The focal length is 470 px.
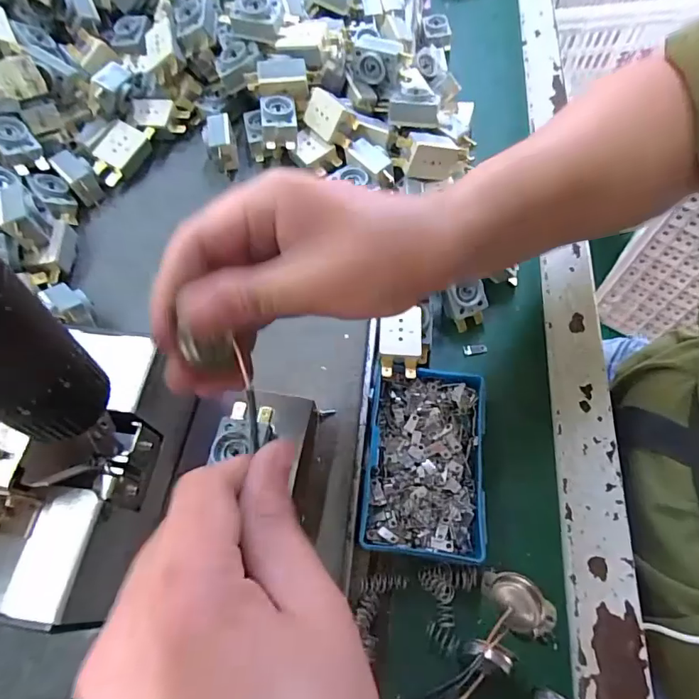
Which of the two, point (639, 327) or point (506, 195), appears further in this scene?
point (639, 327)

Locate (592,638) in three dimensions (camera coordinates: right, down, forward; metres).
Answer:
(0.134, 0.159, 0.261)

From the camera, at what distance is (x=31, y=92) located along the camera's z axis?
0.36 m

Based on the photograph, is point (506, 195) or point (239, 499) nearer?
point (239, 499)

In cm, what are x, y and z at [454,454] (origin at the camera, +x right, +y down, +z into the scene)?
(6.7, 6.7, 30.2)

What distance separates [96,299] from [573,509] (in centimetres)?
34.7

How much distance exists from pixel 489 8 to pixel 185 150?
0.41 m

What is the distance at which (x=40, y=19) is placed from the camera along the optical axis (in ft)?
1.34

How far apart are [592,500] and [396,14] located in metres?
0.44

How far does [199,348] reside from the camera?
0.18 m

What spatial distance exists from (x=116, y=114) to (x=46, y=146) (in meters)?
0.06

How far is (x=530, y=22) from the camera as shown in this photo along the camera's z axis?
52.0 centimetres

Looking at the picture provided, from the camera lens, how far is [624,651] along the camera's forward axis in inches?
10.13

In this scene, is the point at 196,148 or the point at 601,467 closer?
the point at 601,467

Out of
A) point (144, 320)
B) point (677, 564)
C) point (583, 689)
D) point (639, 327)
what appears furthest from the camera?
point (639, 327)

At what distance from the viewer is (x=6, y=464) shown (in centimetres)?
18.1

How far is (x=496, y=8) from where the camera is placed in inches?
22.03

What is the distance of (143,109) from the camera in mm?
395

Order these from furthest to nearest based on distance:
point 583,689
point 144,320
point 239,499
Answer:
1. point 144,320
2. point 583,689
3. point 239,499

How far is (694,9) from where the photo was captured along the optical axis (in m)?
0.78

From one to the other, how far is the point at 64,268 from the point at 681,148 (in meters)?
0.40

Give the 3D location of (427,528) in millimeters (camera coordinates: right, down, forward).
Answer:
(46, 106, 280)

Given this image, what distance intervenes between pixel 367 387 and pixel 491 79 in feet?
1.27
